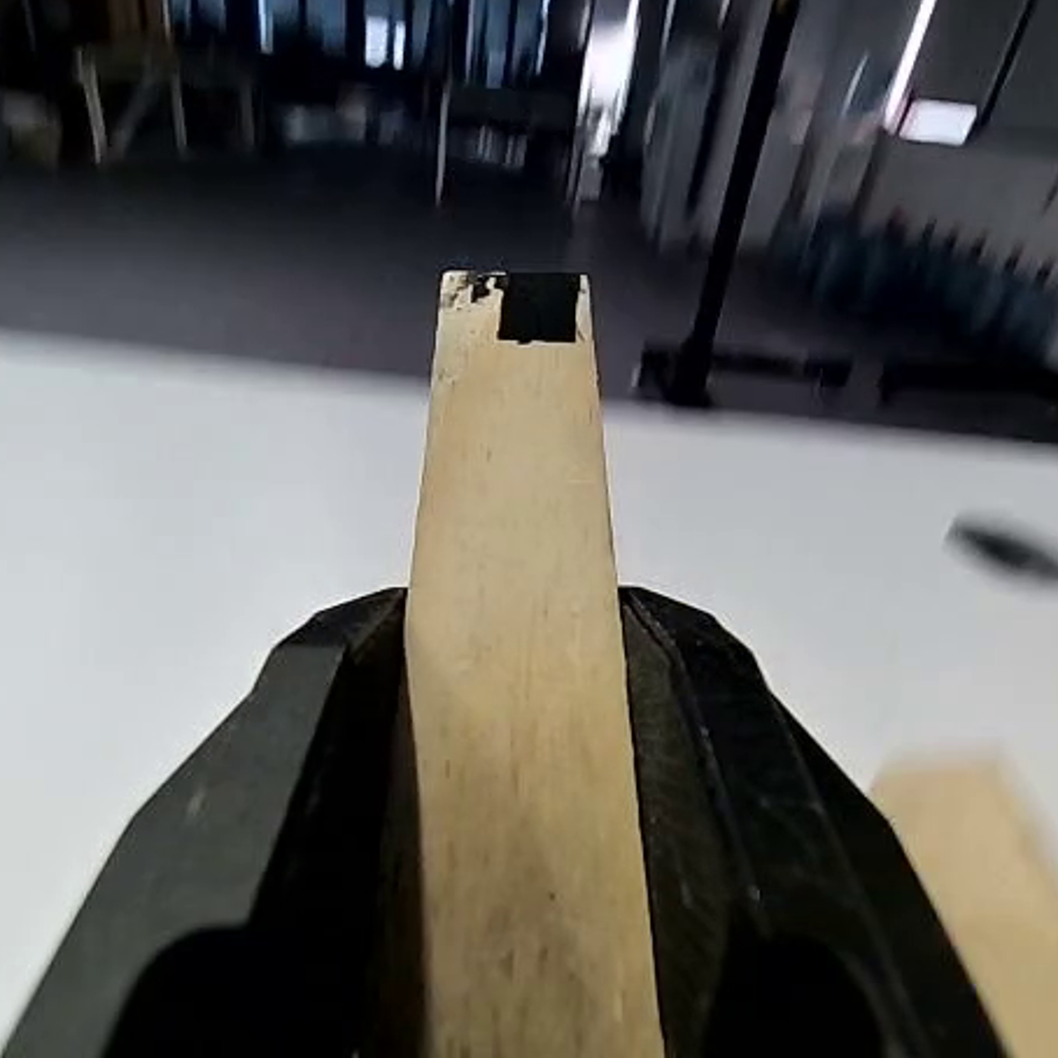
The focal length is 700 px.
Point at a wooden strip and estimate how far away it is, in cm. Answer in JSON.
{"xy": [532, 849], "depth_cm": 7.0}
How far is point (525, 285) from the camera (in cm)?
12.2
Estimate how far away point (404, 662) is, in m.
0.082
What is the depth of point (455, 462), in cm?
10.2
